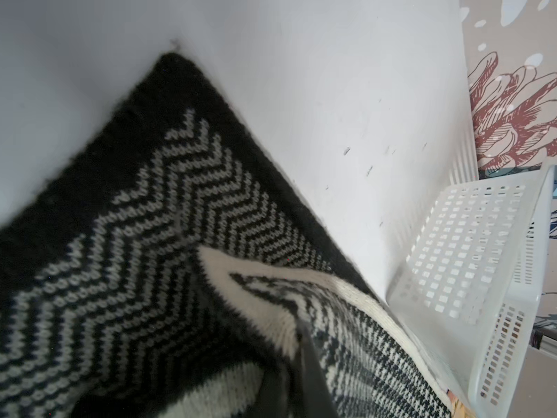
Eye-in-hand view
Q: Which is the more faraway one, the surface at x=510, y=97 or the surface at x=432, y=144?
[A] the surface at x=432, y=144
[B] the surface at x=510, y=97
A: B
Q: Please report the distance between the lens and the surface at x=216, y=165.
[A] 557 mm
[B] 141 mm
[C] 280 mm
[D] 71 mm
A: B
Q: camera to the surface at x=441, y=328 distance pls
[A] 220 mm
[B] 121 mm
A: A
Q: What distance is there between the surface at x=77, y=219 and the surface at x=510, y=97?
[A] 549 mm
[B] 2177 mm
[C] 1375 mm
[D] 869 mm
A: A
Q: depth from camera for the surface at x=338, y=238
[A] 218 mm
[B] 582 mm
[C] 950 mm
[D] 356 mm
A: A
